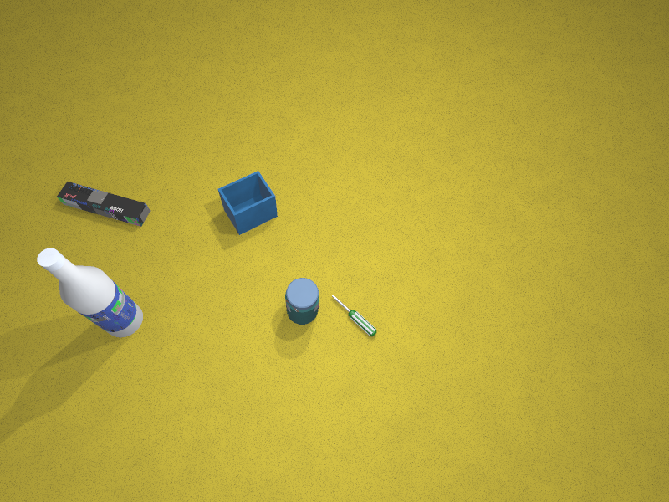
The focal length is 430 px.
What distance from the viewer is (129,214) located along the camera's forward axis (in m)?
0.972

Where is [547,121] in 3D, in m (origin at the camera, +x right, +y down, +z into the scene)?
(0.607, -0.369, 1.232)

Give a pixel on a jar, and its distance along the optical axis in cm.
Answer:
(302,300), 83.0 cm

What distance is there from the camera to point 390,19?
4.546 feet

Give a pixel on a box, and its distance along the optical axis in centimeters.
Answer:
(104, 203), 98.0 centimeters

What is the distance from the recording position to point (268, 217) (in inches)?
39.93

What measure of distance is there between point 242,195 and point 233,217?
0.089m

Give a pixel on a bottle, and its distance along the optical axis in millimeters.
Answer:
[93,294], 715 millimeters

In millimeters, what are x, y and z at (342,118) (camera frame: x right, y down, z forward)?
(22, -364, 1186)

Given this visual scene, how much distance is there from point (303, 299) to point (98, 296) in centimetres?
35.3

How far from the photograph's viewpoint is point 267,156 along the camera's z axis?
3.646ft

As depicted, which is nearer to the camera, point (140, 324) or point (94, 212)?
point (140, 324)

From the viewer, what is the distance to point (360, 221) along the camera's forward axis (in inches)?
41.11

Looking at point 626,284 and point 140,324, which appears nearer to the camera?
point 140,324

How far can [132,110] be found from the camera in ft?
3.774

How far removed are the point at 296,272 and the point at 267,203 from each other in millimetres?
167

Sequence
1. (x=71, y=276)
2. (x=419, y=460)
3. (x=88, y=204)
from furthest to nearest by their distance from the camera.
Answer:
(x=88, y=204) → (x=419, y=460) → (x=71, y=276)

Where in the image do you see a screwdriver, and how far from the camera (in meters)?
(359, 320), 0.915 meters

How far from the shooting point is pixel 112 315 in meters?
0.787

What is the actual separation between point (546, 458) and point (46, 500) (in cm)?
91.5

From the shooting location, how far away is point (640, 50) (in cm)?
140.0
